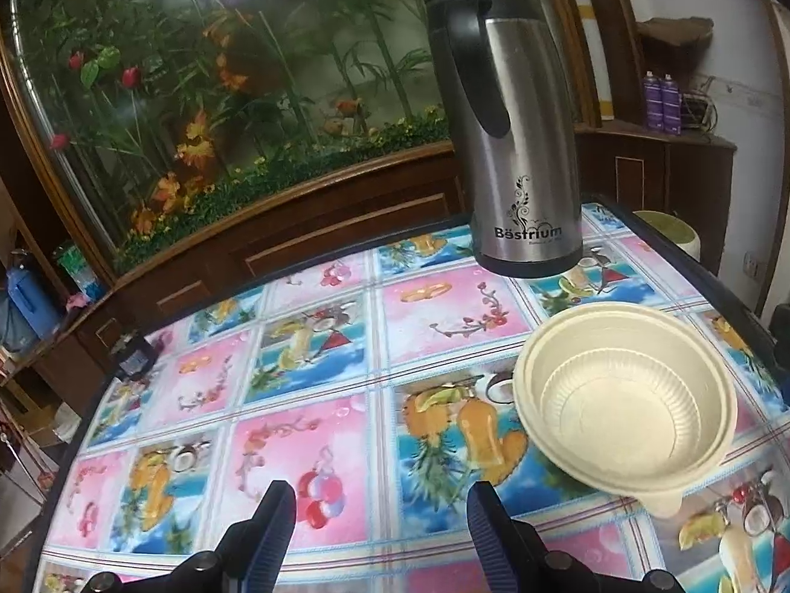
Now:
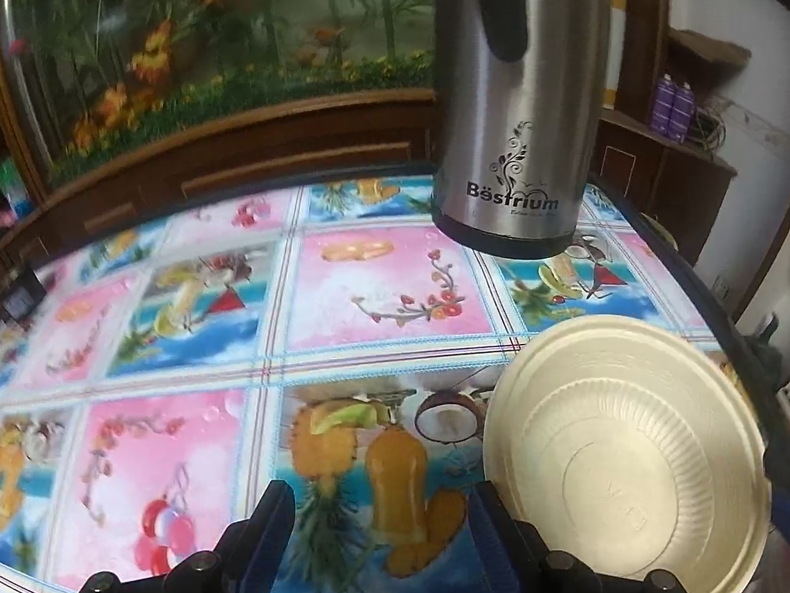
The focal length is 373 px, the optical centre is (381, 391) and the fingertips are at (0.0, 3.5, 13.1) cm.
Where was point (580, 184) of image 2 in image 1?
[576, 209]
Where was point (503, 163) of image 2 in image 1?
[515, 209]
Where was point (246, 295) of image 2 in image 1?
[349, 334]
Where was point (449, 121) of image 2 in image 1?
[472, 185]
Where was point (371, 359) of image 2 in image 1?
[451, 360]
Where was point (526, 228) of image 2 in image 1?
[543, 252]
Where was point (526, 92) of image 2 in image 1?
[519, 154]
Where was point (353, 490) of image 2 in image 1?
[452, 440]
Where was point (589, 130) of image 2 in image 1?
[572, 166]
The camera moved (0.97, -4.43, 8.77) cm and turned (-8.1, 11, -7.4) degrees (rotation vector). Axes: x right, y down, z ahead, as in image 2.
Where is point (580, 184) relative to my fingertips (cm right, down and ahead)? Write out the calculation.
Match in image 1: (576, 209)
Lens distortion: too large to triangulate
Estimated depth ~ 21.0 cm
Right of the camera ~ 14.4 cm
Down from the camera ~ -15.0 cm
From the fingertips = (right, down, depth) - fingertips = (14.4, -15.0, 21.0) - (0.0, 3.5, 13.1) = (14.4, -18.5, 7.9) cm
Between the fingers? no
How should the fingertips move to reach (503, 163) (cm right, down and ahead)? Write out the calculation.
Match in image 1: (515, 209)
Lens distortion: too large to triangulate
Estimated depth ~ 19.9 cm
Right of the camera ~ 7.9 cm
Down from the camera ~ -14.7 cm
From the fingertips = (right, down, depth) - fingertips = (7.9, -14.7, 19.9) - (0.0, 3.5, 13.1) = (7.9, -18.2, 6.8) cm
Between the fingers? no
